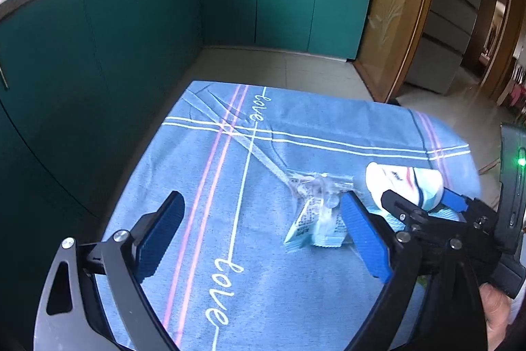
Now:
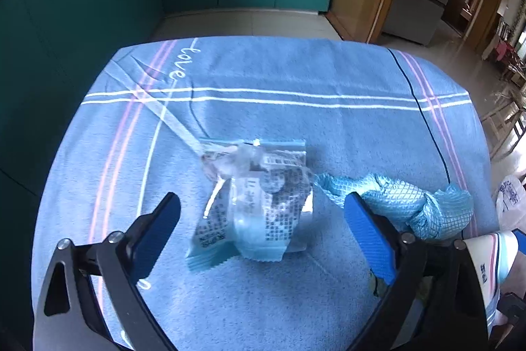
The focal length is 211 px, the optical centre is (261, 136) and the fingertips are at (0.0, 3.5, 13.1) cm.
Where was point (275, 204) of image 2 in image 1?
[333, 215]
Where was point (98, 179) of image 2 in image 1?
[195, 189]
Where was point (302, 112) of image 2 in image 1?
[348, 157]
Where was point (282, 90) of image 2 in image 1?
[334, 141]
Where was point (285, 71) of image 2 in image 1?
[335, 126]
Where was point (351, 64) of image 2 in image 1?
[381, 123]
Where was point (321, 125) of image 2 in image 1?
[360, 167]
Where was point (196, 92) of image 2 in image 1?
[274, 134]
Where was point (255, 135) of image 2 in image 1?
[319, 170]
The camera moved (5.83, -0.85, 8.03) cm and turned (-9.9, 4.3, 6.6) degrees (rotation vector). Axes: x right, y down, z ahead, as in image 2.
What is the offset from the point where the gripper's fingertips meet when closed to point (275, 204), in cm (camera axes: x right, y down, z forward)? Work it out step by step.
In image 1: (333, 215)
Lens distortion: too large to triangulate
Depth ≈ 10.8 cm
Right of the camera = (x − centre x) × depth ÷ focal length = (275 − 261) × 10.8 ÷ 211 = 0.7 cm
Down from the camera = (y − centre y) × depth ÷ focal length = (204 − 136) × 10.8 ÷ 211 = 3.5 cm
Offset = (right, down, depth) − fingertips = (0.7, 3.5, 10.8) − (0.0, 3.5, 13.1) = (0.7, 0.0, -2.3) cm
Between the fingers? yes
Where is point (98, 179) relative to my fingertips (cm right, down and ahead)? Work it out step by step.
In image 1: (195, 189)
Lens distortion: too large to triangulate
Depth ≈ 14.2 cm
Right of the camera ≈ -14.3 cm
Down from the camera ≈ 3.7 cm
Offset = (right, down, depth) − fingertips = (-14.3, 3.7, 14.2) − (0.0, 3.5, 13.1) = (-14.3, 0.2, 1.1) cm
Between the fingers? no
